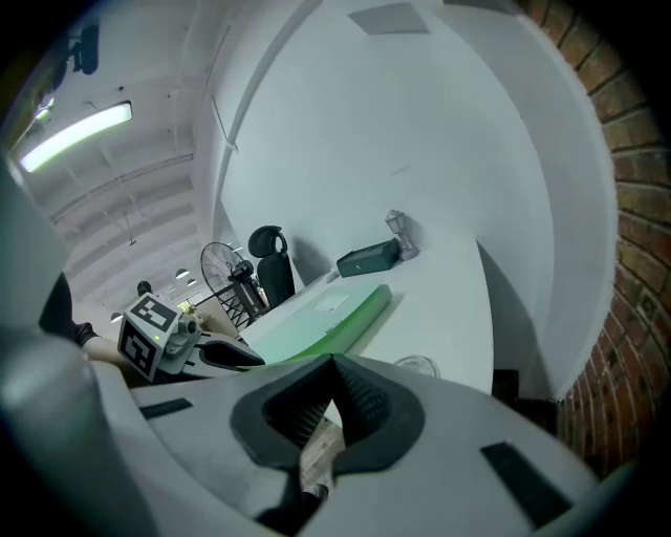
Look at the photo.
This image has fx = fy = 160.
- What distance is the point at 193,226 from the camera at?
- 354.0 cm
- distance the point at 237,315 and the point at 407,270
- 394.5 cm
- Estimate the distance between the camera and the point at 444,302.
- 25.6 cm
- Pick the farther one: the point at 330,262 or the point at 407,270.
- the point at 330,262
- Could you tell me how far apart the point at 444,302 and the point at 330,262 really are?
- 71.2 cm
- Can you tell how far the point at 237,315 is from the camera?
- 330.8 cm
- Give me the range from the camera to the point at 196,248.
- 375.9 cm
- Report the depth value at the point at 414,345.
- 20.6 cm
